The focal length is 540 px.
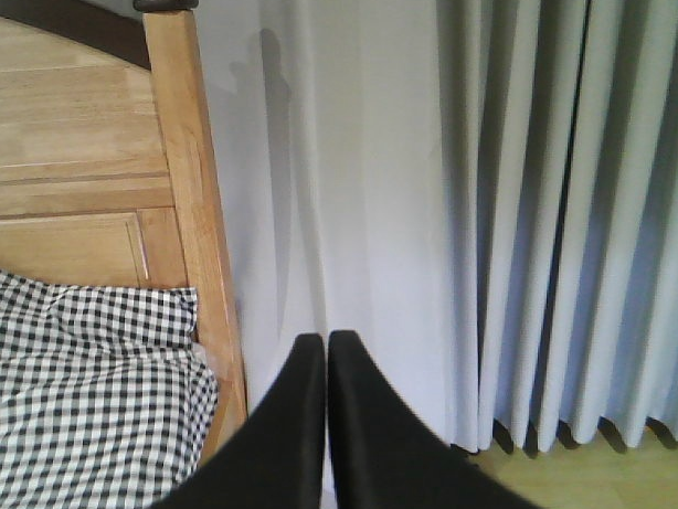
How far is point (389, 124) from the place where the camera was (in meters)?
0.939

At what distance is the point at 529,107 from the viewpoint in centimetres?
100.9

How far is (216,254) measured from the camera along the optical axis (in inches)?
34.49

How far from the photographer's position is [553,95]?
101.0 centimetres

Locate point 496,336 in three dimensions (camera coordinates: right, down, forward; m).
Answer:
(0.331, 0.172, 1.180)

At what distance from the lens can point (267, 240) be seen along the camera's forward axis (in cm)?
103.6

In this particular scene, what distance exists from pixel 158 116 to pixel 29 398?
1.401 ft

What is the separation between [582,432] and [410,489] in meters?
1.450

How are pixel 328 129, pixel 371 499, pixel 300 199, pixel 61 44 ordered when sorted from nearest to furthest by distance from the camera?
1. pixel 371 499
2. pixel 61 44
3. pixel 328 129
4. pixel 300 199

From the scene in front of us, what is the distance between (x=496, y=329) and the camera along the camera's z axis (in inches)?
46.12

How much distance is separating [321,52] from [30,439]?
0.688 meters

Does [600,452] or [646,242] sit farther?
[600,452]

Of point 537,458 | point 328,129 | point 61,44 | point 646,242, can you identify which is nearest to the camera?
point 61,44

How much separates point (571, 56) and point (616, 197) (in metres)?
0.298

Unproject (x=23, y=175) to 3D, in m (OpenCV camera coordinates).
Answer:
(-0.477, -0.121, 0.820)

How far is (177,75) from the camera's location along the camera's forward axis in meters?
0.774

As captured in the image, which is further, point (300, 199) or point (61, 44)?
point (300, 199)

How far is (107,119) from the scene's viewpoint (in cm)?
81.3

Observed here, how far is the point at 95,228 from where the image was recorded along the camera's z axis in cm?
85.6

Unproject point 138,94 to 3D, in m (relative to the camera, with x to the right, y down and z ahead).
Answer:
(-0.296, -0.237, 0.799)

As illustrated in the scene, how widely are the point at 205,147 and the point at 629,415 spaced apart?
115.3 cm

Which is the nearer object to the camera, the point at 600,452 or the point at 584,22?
the point at 584,22
